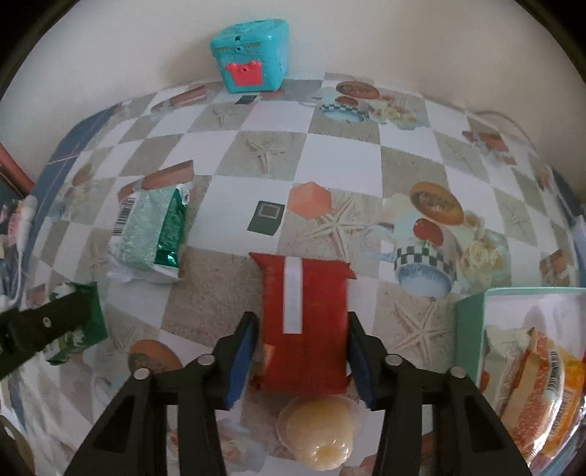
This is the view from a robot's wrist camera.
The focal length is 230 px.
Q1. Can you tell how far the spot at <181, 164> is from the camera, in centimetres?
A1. The depth is 17.6 centimetres.

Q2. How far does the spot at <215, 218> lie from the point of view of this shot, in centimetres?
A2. Its depth is about 15.3 centimetres.

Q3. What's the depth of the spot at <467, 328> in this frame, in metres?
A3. Looks like 0.106 metres.

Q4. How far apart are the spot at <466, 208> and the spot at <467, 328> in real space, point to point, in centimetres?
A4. Somewhere around 10.7 centimetres.

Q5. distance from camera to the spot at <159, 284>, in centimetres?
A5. Somewhere near 13.7 centimetres.

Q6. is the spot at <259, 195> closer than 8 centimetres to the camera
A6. no

